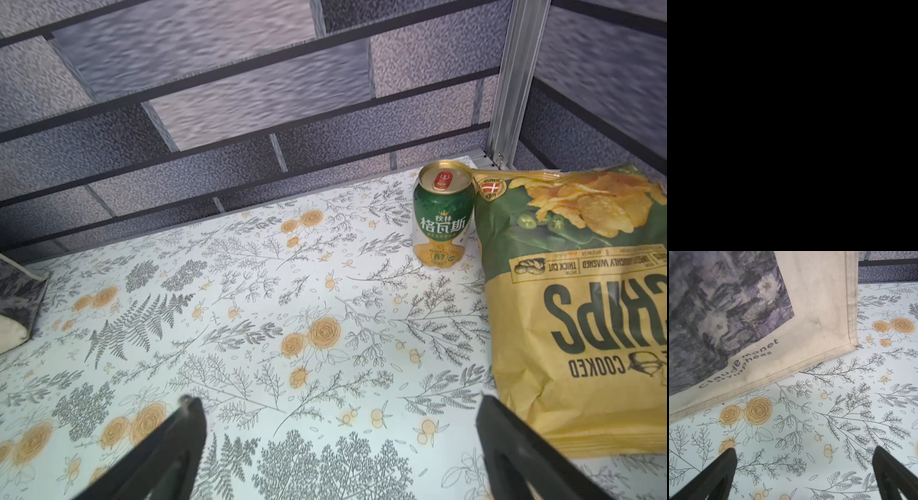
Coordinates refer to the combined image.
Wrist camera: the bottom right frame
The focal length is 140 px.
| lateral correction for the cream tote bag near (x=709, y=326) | left |
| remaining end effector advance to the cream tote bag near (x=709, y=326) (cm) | 5.8 |
